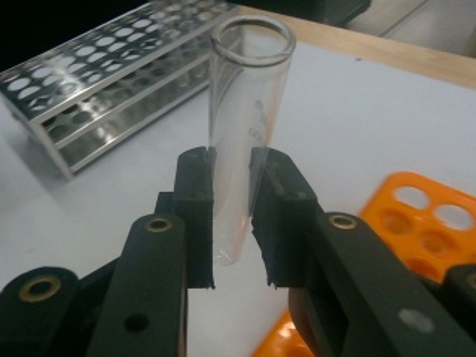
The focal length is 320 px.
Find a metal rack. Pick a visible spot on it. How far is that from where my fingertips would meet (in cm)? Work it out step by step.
Where the fingertips would meet: at (233, 197), depth ~ 11.2 cm
Metal rack: at (95, 88), depth ~ 27.5 cm
Forward = object depth - fingertip depth = 27.5 - 11.2 = 16.3 cm
Right of the fingertips ~ -10.4 cm
Down from the fingertips ~ -8.3 cm
Distance = sqrt(forward**2 + right**2 + down**2) = sqrt(16.3**2 + (-10.4)**2 + (-8.3)**2) = 21.0 cm
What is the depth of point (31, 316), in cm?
5.1
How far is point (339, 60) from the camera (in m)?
0.38
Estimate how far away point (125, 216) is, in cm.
26.7
